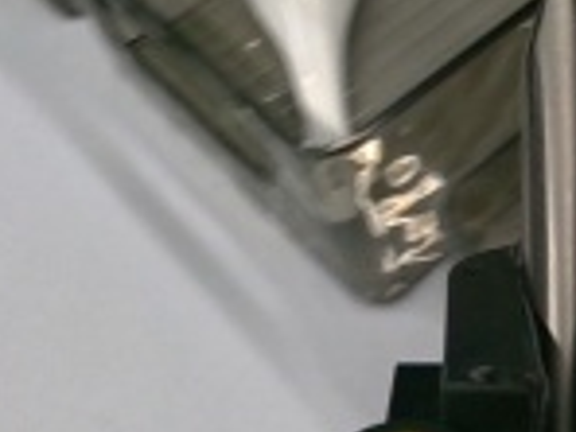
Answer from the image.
(1) How far away from the viewer does point (157,149) sit?
Solution: 0.300 m
(2) Where along the depth axis is the steel shaft near (562,40), counting from the camera?
Solution: 0.096 m
(3) What depth does the camera see point (297,56) at?
Solution: 0.293 m
(4) Between point (554,410) and point (184,184), which is at greater depth?
Solution: point (184,184)
(5) how far away is point (278,103) from the camera in this shot
Solution: 0.298 m
(6) How far would I have to move to get from point (297,56) to the steel shaft near (562,40) in a straight line?
Solution: 0.201 m
(7) From this vantage point, how far off is point (33,196)?
Solution: 0.303 m
(8) Please report the distance between the lens and point (64,134).
Solution: 0.315 m
